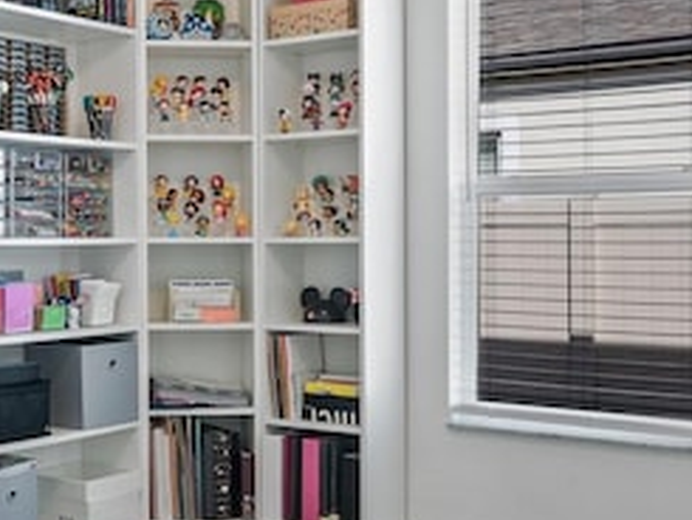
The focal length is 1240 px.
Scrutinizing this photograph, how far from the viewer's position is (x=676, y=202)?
4.10 m

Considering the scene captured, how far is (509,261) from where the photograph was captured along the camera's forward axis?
4.36 meters

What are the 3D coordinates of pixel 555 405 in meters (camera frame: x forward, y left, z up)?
(4.27, -0.68, -0.49)

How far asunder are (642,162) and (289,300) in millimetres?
1286

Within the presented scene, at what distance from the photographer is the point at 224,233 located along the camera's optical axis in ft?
14.9

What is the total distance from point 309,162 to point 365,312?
0.70m

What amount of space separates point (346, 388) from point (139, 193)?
0.98 metres

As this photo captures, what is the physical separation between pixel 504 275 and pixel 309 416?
817mm

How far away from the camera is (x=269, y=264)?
4488 millimetres

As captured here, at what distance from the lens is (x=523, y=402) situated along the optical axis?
4330mm

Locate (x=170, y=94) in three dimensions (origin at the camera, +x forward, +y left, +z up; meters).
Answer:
(4.49, 0.63, 0.60)

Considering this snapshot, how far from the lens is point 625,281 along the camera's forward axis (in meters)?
4.17

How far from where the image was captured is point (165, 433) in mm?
4353

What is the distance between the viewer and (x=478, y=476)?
4350 millimetres

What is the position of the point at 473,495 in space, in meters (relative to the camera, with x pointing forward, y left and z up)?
(4.36, -0.43, -0.81)

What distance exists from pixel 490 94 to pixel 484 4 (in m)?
0.31

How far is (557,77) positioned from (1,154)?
1824mm

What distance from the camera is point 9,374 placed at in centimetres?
383
